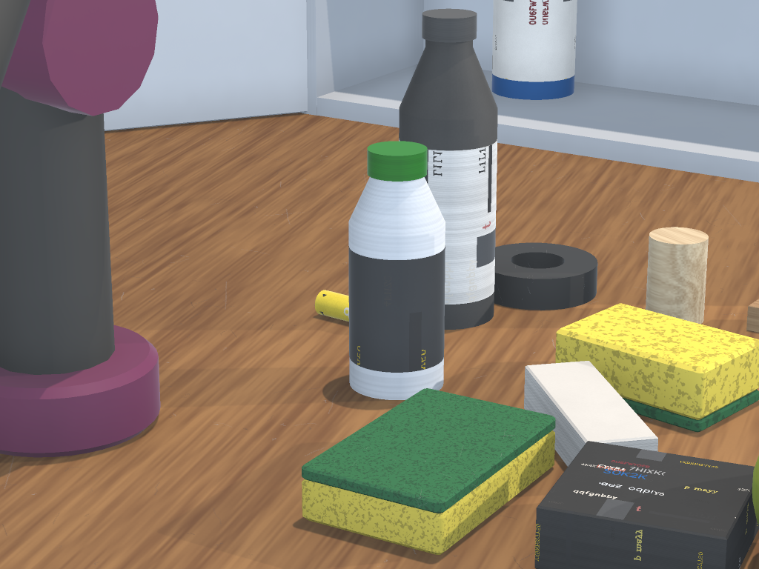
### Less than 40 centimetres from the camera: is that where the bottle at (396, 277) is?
No.

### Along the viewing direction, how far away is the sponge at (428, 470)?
The camera is 81.3 centimetres from the sponge at (428, 470).

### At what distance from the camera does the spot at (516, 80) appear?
I'd estimate 153.2 centimetres.

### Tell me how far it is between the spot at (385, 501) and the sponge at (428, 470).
About 2.7 centimetres apart.

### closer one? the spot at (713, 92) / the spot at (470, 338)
The spot at (470, 338).

